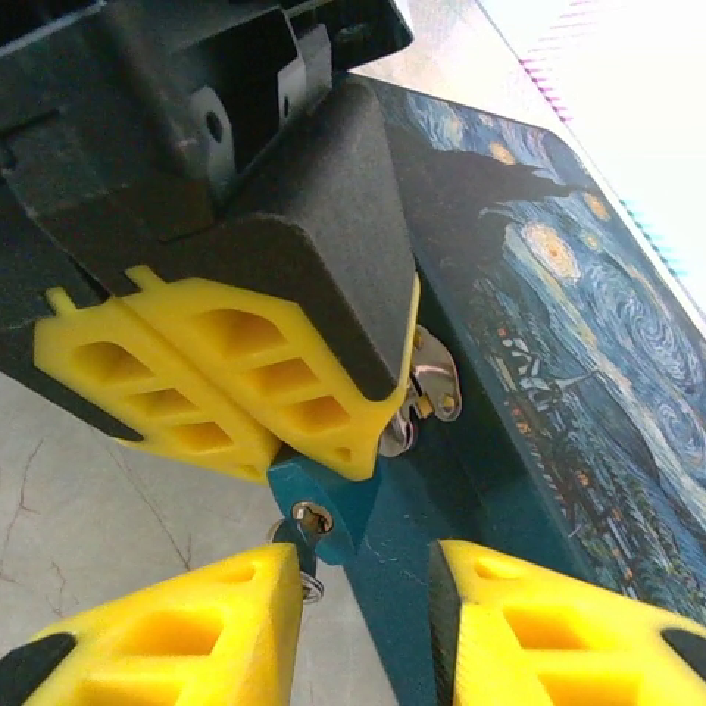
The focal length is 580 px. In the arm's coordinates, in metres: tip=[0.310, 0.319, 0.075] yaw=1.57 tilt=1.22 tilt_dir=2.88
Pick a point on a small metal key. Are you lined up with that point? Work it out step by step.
Small metal key: pixel (312, 567)
Going straight down, the gripper lands at: (318, 595)
Offset right in the picture ≈ -0.002 m
Offset up in the picture ≈ 0.004 m
Picture right, in the arm's axes = (cos(yaw), sin(yaw)) = (cos(1.57), sin(1.57)) = (0.001, 1.000)
Picture up, in the arm's axes = (-sin(yaw), cos(yaw)) = (-1.000, 0.001)
Move = offset right × picture right + offset up × picture up = -0.002 × (0.001, 1.000) + 0.004 × (-1.000, 0.001) = (-0.004, -0.002) m
New position = tip + move = (0.310, 0.319) + (-0.004, -0.002) = (0.306, 0.317) m
Distance to move = √((-0.004)² + (-0.002)²) = 0.004 m
Lined up (within 0.02 m)? 0.004 < 0.02, so yes
